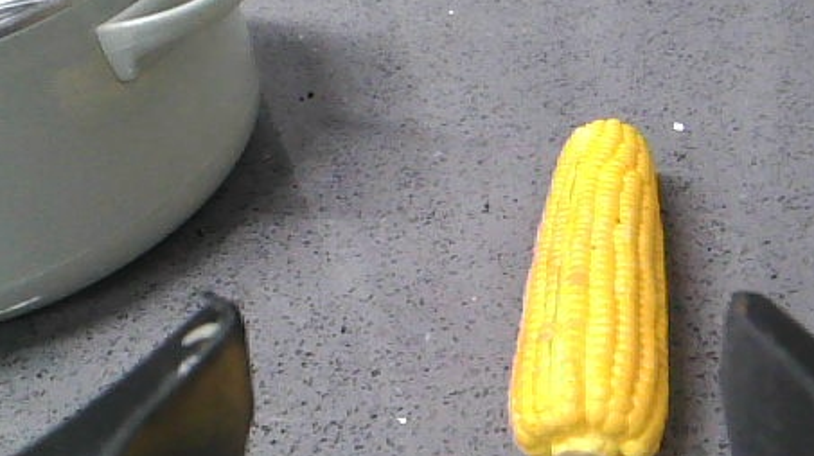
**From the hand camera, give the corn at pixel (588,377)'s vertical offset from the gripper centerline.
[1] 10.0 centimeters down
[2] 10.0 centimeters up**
1

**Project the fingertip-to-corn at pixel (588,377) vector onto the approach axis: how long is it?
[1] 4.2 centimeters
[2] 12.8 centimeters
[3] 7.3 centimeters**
2

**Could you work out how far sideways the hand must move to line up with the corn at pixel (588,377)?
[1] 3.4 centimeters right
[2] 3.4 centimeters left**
1

